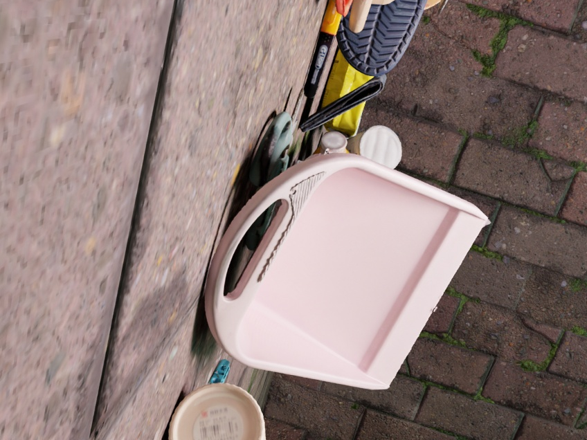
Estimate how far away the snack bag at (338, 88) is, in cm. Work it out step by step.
Edge pixels: (345, 60), (325, 128)
Actual size across the view ≈ 12.0 cm
Size in the image = √((345 - 325)² + (128 - 60)²) = 71 px
Focal length ≈ 640 px
Distance from the camera = focal length · actual size / size in the image = 640 · 12.0 / 71 = 108.2 cm
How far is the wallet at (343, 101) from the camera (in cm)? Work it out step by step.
Edge pixels: (300, 129), (386, 79)
Actual size across the view ≈ 12.9 cm
Size in the image = √((386 - 300)² + (129 - 79)²) = 99 px
Distance from the camera = focal length · actual size / size in the image = 640 · 12.9 / 99 = 83.4 cm
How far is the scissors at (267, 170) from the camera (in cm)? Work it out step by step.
Edge pixels: (300, 91), (250, 250)
Actual size across the view ≈ 15.6 cm
Size in the image = √((300 - 250)² + (250 - 91)²) = 167 px
Distance from the camera = focal length · actual size / size in the image = 640 · 15.6 / 167 = 59.8 cm
